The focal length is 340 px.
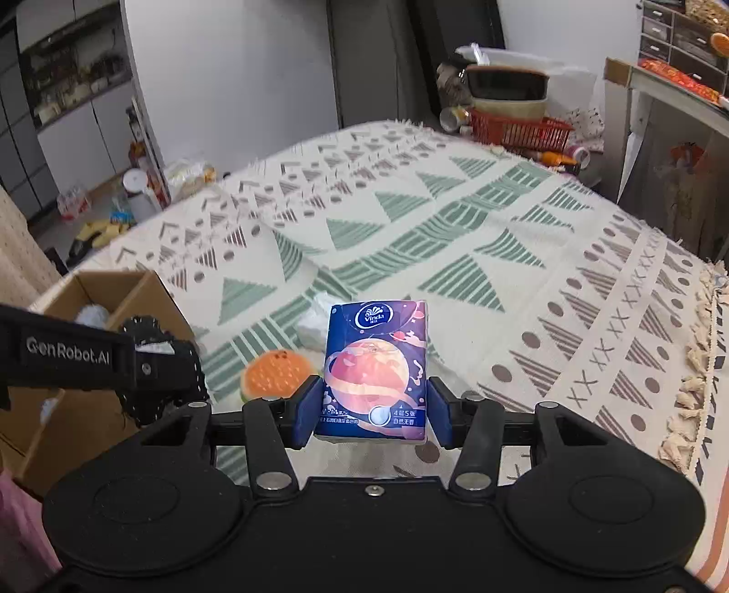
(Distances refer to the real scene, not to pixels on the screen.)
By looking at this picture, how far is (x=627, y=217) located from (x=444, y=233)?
0.28 m

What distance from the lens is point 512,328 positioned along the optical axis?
0.27 meters

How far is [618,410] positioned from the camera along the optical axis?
20.9cm

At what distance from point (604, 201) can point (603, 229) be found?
89 millimetres

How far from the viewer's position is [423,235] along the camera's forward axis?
1.231 feet

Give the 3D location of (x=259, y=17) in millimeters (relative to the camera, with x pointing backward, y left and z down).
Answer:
(-1020, 493, -1210)

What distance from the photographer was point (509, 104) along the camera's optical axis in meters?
0.49

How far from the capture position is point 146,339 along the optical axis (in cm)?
15.0

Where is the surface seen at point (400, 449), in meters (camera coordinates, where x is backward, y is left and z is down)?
(-0.212, -0.017, 0.100)

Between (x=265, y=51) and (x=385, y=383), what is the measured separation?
1.59m

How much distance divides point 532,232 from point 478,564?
1.246 ft

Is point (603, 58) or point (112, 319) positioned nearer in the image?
point (112, 319)

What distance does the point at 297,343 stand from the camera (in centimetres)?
28.2

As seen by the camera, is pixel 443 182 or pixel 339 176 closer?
pixel 443 182

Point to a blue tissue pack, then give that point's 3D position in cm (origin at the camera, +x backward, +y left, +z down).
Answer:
(376, 365), at (-14.0, -0.1, 2.7)

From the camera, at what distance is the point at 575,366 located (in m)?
0.24

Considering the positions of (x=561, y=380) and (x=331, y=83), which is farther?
(x=331, y=83)

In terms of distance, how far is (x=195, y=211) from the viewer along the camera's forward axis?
1.587 feet
